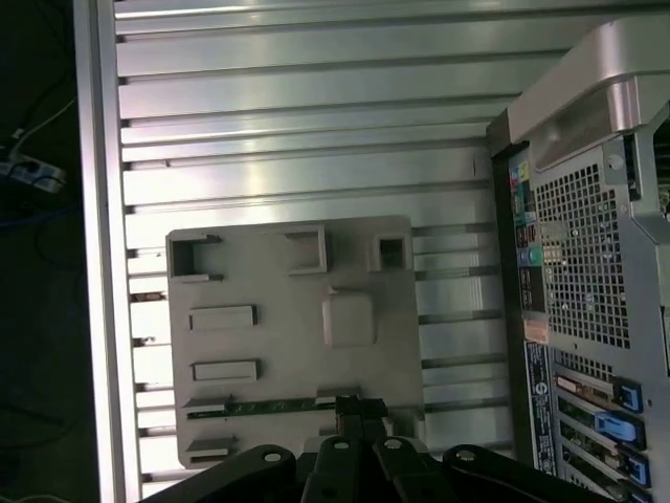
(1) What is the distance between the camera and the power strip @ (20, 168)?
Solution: Around 45.8 in.
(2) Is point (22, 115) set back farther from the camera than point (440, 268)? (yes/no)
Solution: Yes.
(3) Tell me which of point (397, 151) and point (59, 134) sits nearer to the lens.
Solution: Point (397, 151) is closer.
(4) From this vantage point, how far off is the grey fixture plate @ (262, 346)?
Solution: Around 14.2 in.
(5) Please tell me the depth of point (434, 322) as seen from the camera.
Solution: Roughly 14.7 in.
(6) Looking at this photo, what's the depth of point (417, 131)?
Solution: Point (417, 131) sits about 15.0 in away.
